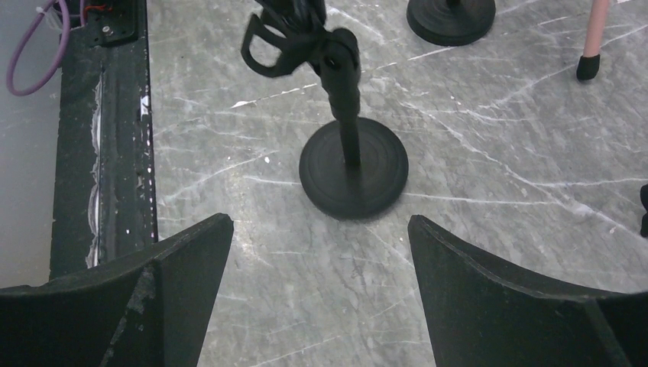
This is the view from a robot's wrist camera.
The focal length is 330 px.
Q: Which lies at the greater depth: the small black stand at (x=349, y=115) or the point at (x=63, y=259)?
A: That would be the point at (x=63, y=259).
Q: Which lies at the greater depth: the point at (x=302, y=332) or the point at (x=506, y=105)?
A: That would be the point at (x=506, y=105).
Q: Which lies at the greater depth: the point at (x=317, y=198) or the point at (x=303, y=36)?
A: That would be the point at (x=317, y=198).
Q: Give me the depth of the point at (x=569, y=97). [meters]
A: Close to 0.373 m.
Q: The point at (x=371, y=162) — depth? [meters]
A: It's 0.352 m away.
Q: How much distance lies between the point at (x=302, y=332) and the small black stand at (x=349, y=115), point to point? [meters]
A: 0.208 m or so.
